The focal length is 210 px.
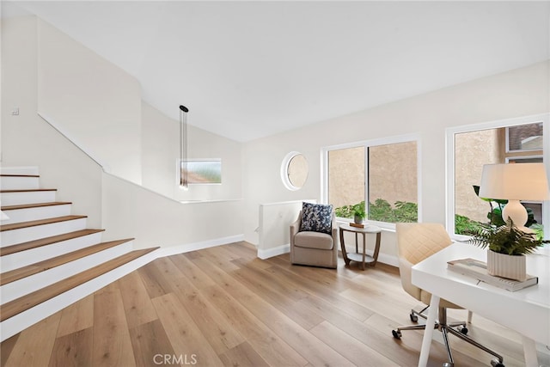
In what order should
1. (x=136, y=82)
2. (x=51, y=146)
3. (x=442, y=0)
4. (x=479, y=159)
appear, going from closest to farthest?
(x=442, y=0) → (x=479, y=159) → (x=51, y=146) → (x=136, y=82)

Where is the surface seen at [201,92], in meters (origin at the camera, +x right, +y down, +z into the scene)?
(-1.26, -1.57, 3.64)

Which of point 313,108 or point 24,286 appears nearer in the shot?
point 24,286

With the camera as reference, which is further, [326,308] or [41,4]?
[41,4]

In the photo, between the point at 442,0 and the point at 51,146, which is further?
the point at 51,146

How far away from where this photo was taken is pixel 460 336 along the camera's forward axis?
1534mm

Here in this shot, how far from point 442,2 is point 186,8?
7.55 feet

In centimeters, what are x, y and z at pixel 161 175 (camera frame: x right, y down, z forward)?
(-268, -18, 499)

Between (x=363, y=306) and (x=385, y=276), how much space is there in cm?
87

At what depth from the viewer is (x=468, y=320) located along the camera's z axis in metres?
1.88

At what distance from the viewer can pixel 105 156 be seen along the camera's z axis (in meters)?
3.40

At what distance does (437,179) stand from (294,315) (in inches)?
95.0

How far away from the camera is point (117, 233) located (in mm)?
3068

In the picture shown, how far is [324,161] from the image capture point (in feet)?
13.1

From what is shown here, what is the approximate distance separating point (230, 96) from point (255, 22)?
1.51 metres

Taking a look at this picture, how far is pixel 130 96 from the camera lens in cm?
374

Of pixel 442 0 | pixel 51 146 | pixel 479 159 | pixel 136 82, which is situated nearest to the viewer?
pixel 442 0

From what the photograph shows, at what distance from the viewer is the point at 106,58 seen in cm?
338

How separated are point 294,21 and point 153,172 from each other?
4.32 metres

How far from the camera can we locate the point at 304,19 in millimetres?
1991

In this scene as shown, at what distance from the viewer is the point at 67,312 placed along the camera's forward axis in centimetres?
199

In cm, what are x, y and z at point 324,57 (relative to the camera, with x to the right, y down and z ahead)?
(55, -141, 236)

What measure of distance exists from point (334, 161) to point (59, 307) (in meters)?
4.05
